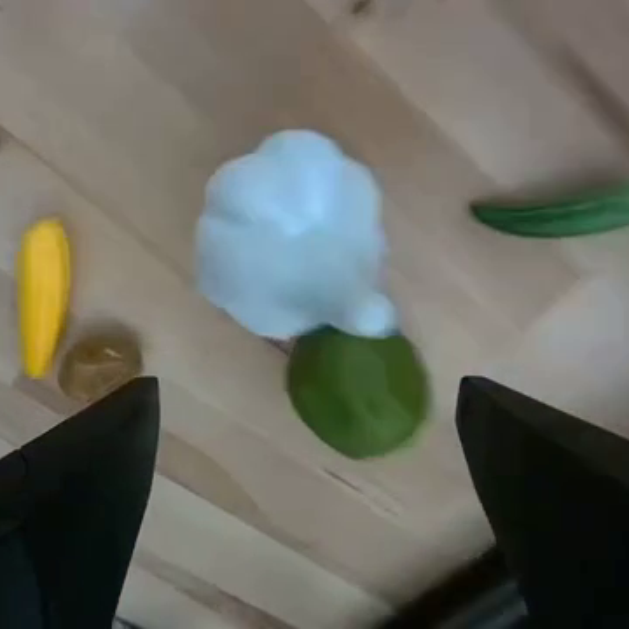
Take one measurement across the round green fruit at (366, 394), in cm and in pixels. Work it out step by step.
Actual size ≈ 4.7 cm
Endpoints: (287, 387), (428, 401)
Size in pixels = sqrt((428 - 287)^2 + (401 - 387)^2) = 142 px
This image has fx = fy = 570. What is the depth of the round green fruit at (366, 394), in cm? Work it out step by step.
Depth = focal length * actual size / size in pixels = 570 * 4.7 / 142 = 18.9 cm
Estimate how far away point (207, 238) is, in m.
0.17
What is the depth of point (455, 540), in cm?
26.5
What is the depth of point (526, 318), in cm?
21.1
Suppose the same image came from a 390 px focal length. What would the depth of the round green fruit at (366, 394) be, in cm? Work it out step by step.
Depth = focal length * actual size / size in pixels = 390 * 4.7 / 142 = 12.9 cm
